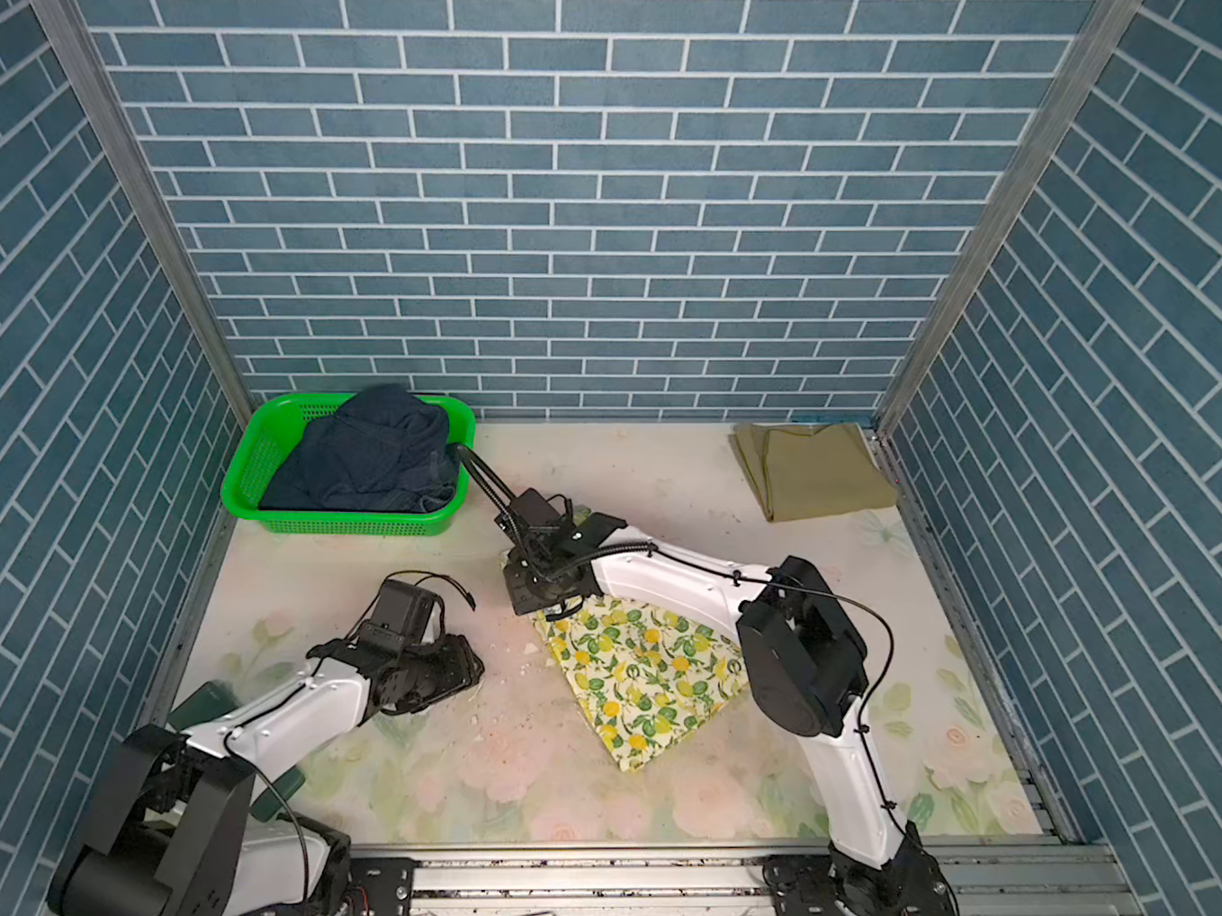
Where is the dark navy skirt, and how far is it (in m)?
(387, 449), 1.109 m
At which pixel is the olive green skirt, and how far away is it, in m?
(823, 469), 1.154 m
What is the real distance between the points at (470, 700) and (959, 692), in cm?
67.5
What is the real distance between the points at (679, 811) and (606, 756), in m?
0.107
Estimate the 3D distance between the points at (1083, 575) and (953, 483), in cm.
29.6
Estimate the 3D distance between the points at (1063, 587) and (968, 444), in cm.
27.8
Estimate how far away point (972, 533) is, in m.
1.037
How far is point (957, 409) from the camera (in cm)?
107.1
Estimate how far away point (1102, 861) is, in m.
0.792
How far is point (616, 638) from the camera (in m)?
0.946
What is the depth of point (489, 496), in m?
0.758
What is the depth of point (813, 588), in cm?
56.6
